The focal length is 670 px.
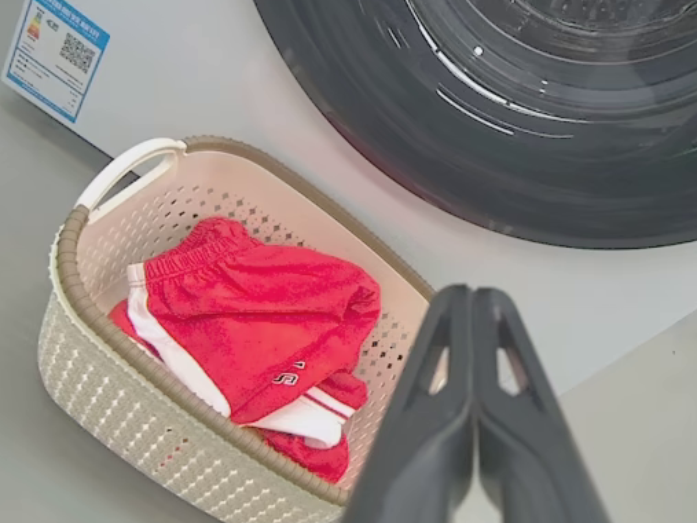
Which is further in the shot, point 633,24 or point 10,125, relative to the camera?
point 10,125

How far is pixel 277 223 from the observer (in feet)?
1.797

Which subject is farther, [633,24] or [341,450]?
[341,450]

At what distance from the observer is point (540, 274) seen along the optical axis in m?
0.528

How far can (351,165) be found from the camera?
1.696 feet

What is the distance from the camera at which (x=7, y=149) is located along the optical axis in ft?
1.916

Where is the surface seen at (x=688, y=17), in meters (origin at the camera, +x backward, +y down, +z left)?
(-0.396, -0.157, -0.218)

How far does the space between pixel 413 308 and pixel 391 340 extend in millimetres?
36

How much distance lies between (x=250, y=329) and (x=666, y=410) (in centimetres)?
63.4

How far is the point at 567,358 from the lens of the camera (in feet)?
1.887

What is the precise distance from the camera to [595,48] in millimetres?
431

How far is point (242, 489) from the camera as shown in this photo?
431 millimetres

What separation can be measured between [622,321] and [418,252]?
17.9 centimetres

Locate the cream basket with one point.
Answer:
(113, 376)

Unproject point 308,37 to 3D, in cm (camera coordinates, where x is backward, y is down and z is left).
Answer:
(-43.6, -14.3, 2.4)

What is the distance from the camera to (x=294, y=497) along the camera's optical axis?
0.418 meters

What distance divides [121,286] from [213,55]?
7.04 inches
